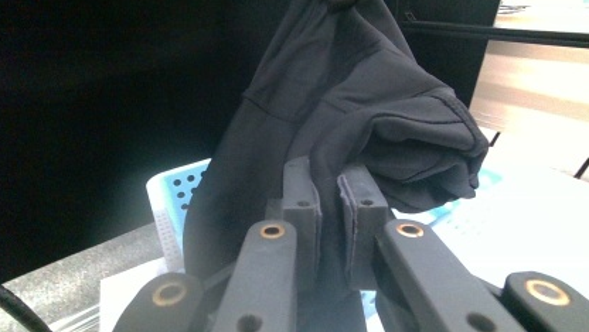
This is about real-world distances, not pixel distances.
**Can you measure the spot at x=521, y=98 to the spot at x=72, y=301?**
approximately 74.2 inches

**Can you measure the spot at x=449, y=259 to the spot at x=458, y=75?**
approximately 48.9 inches

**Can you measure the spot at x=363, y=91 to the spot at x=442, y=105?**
approximately 1.6 inches

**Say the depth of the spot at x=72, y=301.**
approximately 41.0 inches

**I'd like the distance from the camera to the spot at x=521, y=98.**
approximately 50.6 inches

